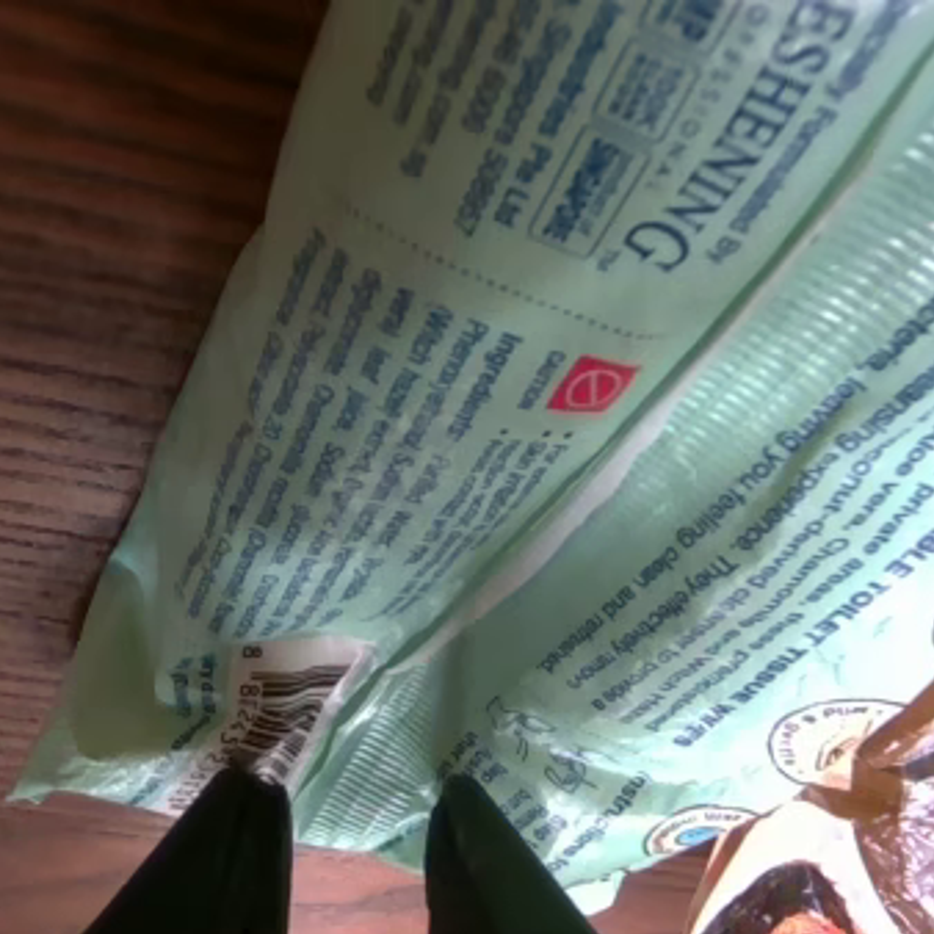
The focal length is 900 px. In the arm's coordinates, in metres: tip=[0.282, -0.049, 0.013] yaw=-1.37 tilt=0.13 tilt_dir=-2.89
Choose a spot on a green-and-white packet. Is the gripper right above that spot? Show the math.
Green-and-white packet: pixel (714, 346)
Spot straight below the gripper: (337, 782)
Offset right in the picture ≈ 0.027 m
Offset up in the picture ≈ 0.055 m
Picture right, in the arm's axes = (cos(yaw), sin(yaw)) = (cos(-1.37), sin(-1.37)) = (0.199, -0.980)
Picture up, in the arm's axes = (-sin(yaw), cos(yaw)) = (0.980, 0.199)
Move = offset right · picture right + offset up · picture up = 0.027 · (0.199, -0.980) + 0.055 · (0.980, 0.199) = (0.059, -0.016) m
Target = tip + move = (0.282, -0.049) + (0.059, -0.016) = (0.341, -0.065) m
Length of the move = √(0.059² + (-0.016)²) = 0.061 m
Lined up (within 0.02 m)? 0.061 ≥ 0.02, so no
